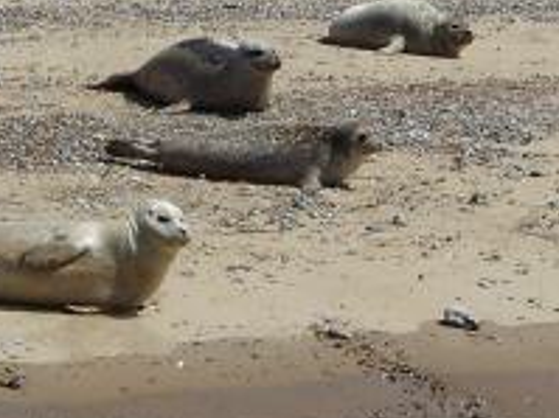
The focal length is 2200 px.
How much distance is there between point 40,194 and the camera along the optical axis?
884cm

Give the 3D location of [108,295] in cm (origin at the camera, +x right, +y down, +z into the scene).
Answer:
(-57, 29, 740)

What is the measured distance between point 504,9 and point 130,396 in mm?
10392

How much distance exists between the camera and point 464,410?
22.8 feet

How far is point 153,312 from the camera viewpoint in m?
7.49

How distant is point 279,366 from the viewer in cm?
714

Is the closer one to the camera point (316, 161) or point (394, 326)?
point (394, 326)

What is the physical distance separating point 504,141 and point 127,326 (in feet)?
12.2

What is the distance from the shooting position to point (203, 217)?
345 inches

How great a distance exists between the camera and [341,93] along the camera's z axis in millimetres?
11980

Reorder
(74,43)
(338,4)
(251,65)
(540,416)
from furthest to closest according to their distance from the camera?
1. (338,4)
2. (74,43)
3. (251,65)
4. (540,416)

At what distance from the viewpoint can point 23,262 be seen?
7340 millimetres

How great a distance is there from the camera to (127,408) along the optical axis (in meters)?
6.66

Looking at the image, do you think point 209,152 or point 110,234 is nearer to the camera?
point 110,234

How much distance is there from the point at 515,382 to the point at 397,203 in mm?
2049

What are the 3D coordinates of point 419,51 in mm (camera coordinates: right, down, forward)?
(865, -969, 13518)

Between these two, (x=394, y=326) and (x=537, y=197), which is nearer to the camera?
(x=394, y=326)

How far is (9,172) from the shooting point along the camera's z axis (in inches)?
363

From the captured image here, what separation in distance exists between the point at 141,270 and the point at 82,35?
6.24 metres

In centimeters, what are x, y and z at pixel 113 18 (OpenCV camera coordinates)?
(-108, -125, 1437)

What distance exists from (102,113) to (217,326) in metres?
3.54

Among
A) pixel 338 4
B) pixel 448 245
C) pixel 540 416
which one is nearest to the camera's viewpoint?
pixel 540 416

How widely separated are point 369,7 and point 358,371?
701 cm
